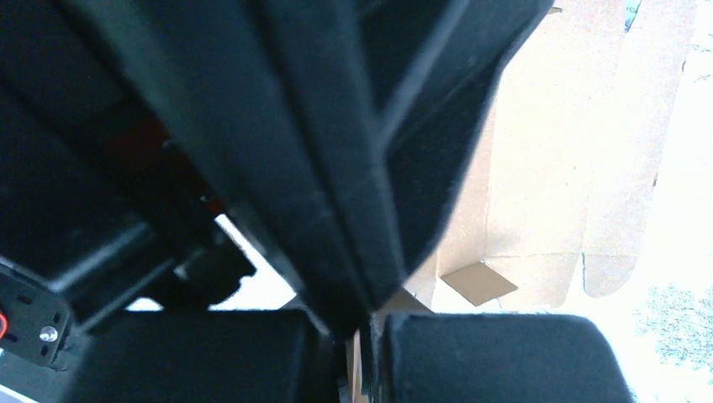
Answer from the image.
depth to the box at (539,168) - 29 cm
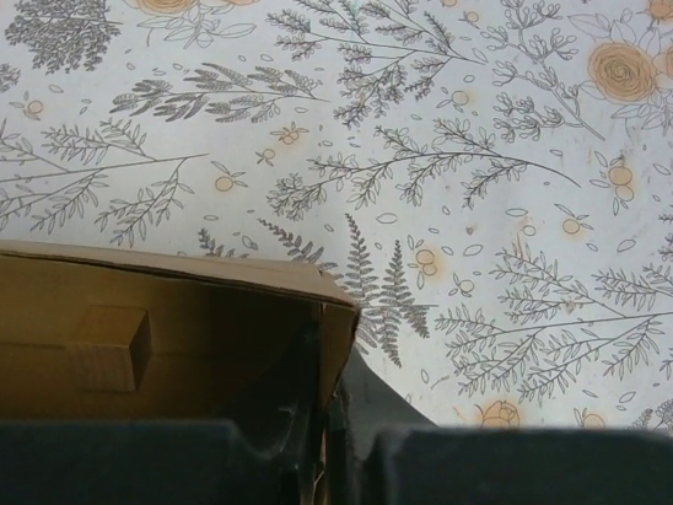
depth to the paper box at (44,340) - 22 cm
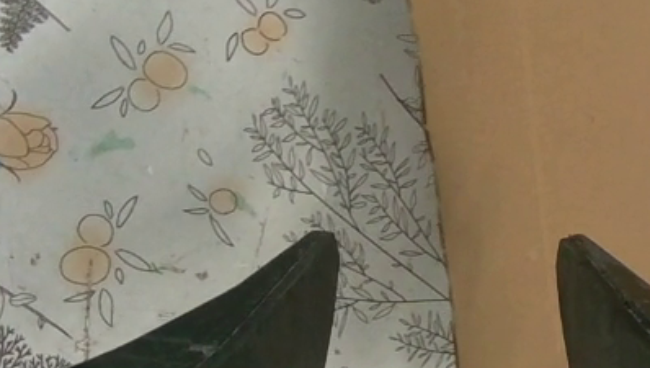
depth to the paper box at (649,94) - 27 cm
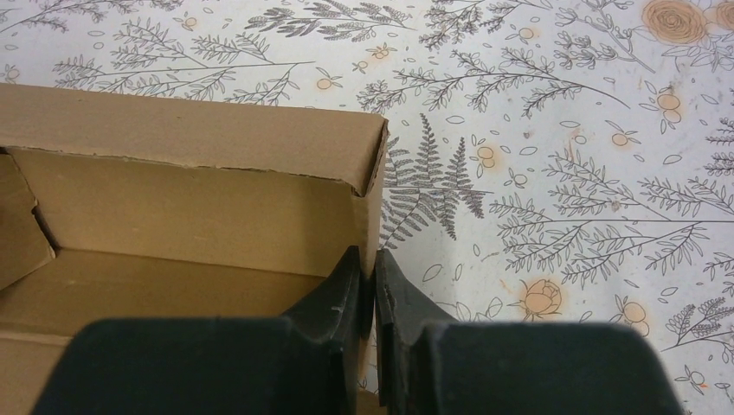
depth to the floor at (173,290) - 18 cm
